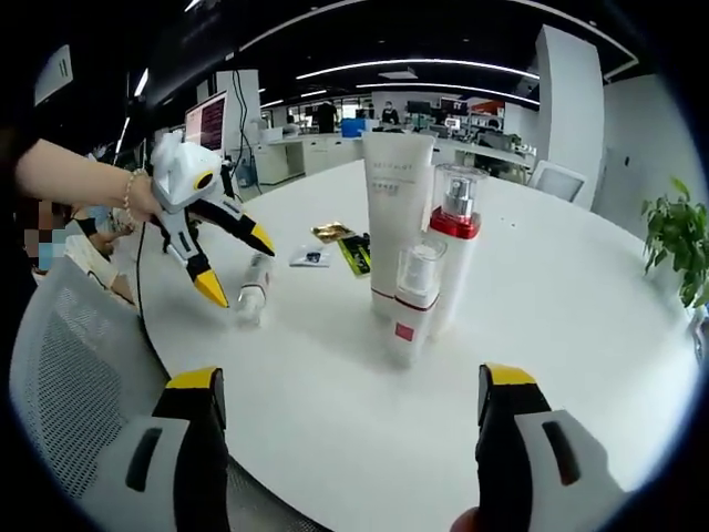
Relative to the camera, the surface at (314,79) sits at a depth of four hundred twenty-five centimetres.
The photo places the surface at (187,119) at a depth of sixty-two centimetres.
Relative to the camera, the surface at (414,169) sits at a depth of sixteen centimetres.
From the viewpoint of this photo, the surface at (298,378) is twenty centimetres away.
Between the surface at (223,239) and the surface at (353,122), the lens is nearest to the surface at (223,239).
